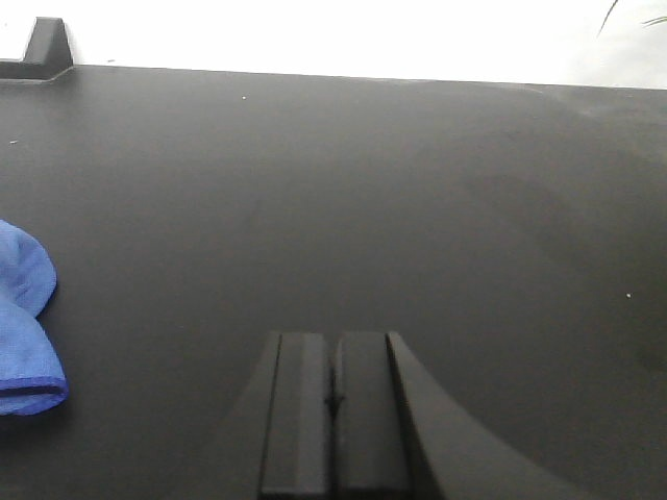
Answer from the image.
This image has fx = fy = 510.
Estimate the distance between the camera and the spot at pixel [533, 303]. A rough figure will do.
36 cm

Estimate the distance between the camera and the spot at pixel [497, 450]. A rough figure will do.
7 cm

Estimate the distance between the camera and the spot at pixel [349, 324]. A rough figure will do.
34 cm

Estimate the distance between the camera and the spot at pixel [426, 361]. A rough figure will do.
31 cm

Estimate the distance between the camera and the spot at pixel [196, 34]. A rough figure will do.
81 cm

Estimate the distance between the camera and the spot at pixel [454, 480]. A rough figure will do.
7 cm

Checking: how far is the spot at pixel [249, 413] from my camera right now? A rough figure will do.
9 cm

